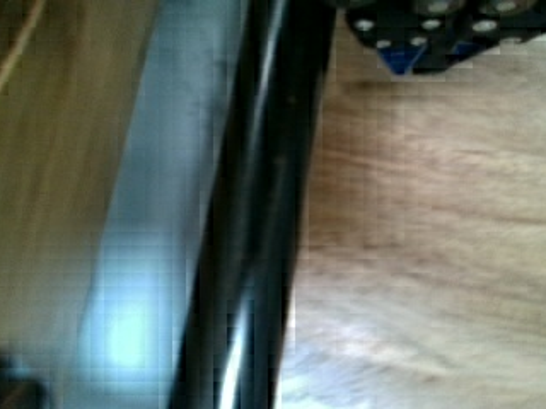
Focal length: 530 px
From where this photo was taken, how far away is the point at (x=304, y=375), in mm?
176 millimetres
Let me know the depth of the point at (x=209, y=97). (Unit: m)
0.199 metres
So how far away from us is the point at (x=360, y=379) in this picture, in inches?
6.9 inches
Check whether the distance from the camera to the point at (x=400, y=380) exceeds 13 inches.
No
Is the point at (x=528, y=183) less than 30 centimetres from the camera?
Yes
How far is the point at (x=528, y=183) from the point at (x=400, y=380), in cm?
8.8 centimetres
